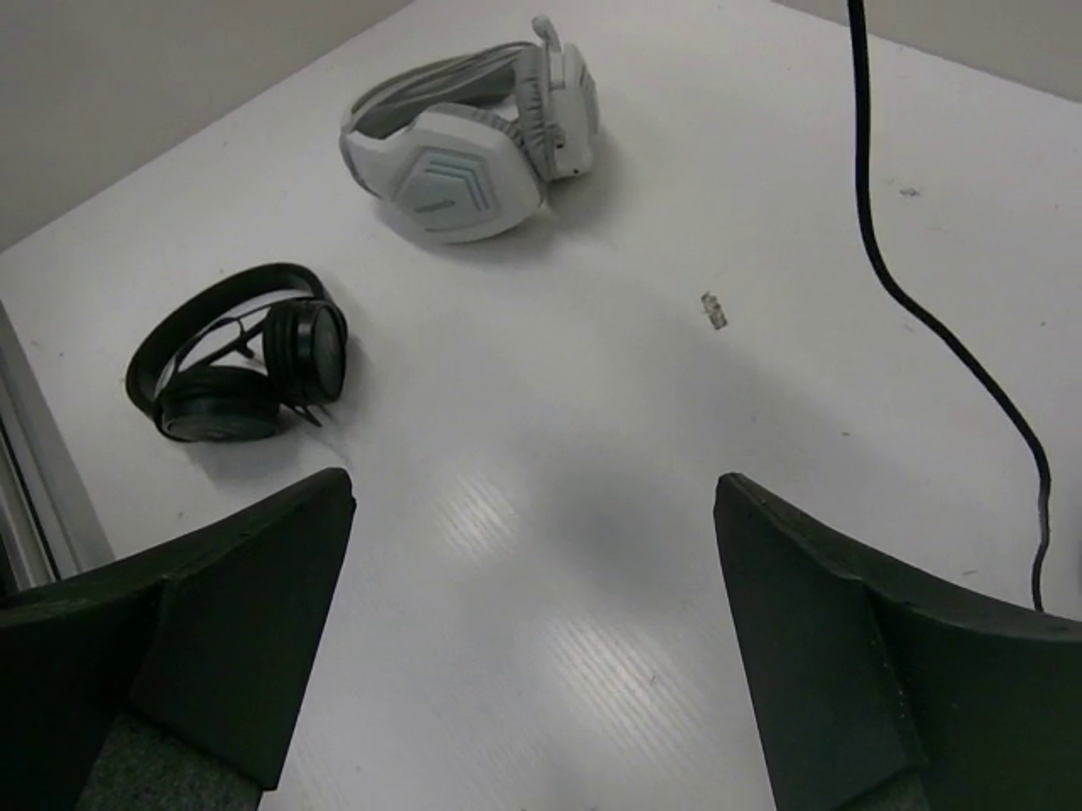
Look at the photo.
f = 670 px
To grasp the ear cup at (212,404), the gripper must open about 2.7 inches.
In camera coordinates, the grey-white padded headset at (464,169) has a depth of 17.2 inches.
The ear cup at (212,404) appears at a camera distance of 15.3 inches.
